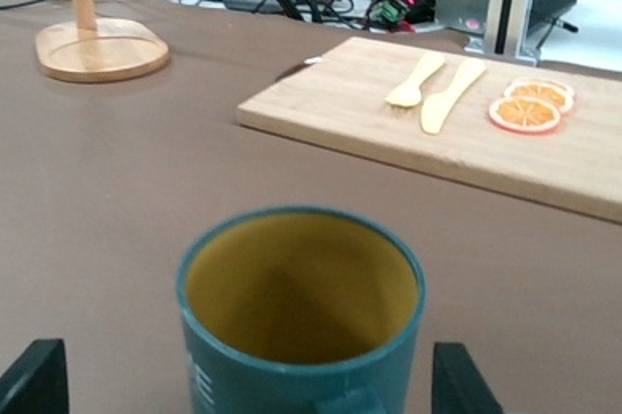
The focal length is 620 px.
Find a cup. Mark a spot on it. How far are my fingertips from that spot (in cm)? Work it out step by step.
Where the fingertips would meet: at (249, 377), depth ≈ 16.4 cm
Cup: at (303, 296), depth ≈ 23.5 cm
Forward = object depth − fingertip depth = 23.5 − 16.4 = 7.1 cm
Right of the fingertips ≈ 1.6 cm
Down from the fingertips ≈ -0.4 cm
Straight-line distance = √(forward² + right² + down²) = √(7.1² + 1.6² + (-0.4)²) = 7.3 cm
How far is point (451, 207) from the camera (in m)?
0.42
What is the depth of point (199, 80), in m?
0.64
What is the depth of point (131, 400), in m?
0.28
